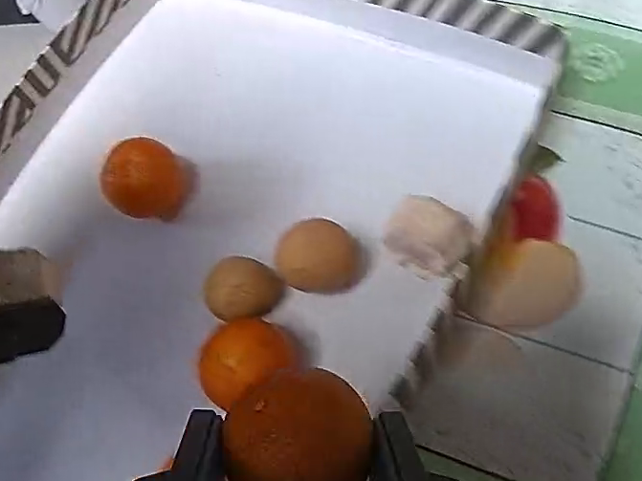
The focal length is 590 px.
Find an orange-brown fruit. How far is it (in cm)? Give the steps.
Pixel: (301, 431)
Edge pixels: (223, 444), (371, 444)
Size in pixels = 371 − 223 = 148 px
Physical size ≈ 2.8 cm
Depth = focal length × physical size ÷ size in pixels = 590 × 2.8 ÷ 148 = 11.2 cm
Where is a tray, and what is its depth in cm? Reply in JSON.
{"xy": [306, 99], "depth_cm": 24.5}
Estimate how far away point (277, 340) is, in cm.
18.8
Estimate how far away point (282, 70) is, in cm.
25.5
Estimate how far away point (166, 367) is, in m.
0.216
